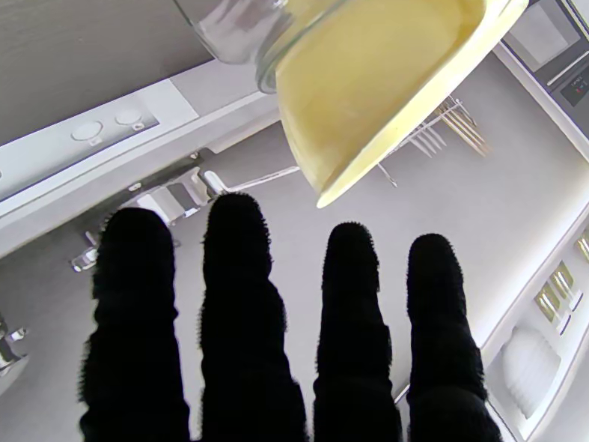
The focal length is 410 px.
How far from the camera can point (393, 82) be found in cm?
13.0

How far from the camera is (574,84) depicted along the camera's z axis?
2.588 feet

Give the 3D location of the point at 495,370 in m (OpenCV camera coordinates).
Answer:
(0.251, 0.186, 0.492)

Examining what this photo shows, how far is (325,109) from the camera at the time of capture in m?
0.145

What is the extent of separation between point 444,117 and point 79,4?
0.480m

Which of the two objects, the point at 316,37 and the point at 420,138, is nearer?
the point at 316,37

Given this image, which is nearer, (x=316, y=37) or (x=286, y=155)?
(x=316, y=37)

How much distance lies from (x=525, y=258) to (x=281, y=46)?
550mm

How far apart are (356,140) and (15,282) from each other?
0.375m

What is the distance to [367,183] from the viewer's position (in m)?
0.507

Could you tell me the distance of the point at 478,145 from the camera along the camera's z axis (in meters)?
0.603

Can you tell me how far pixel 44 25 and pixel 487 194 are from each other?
0.544 m

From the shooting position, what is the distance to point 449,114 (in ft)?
1.965

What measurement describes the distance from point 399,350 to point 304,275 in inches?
5.39

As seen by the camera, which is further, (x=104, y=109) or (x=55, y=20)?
(x=104, y=109)

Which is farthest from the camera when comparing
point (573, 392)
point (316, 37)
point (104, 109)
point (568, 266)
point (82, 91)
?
point (568, 266)

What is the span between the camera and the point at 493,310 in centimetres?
51.9

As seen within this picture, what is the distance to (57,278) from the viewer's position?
393 mm

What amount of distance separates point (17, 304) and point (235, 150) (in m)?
0.256

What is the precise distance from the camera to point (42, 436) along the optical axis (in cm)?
35.4

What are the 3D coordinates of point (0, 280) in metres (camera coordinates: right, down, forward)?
(-0.262, 0.053, 0.383)

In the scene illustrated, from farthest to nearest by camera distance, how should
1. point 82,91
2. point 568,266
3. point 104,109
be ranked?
1. point 568,266
2. point 104,109
3. point 82,91

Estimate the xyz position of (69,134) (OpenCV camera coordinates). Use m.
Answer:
(-0.229, -0.089, 0.435)
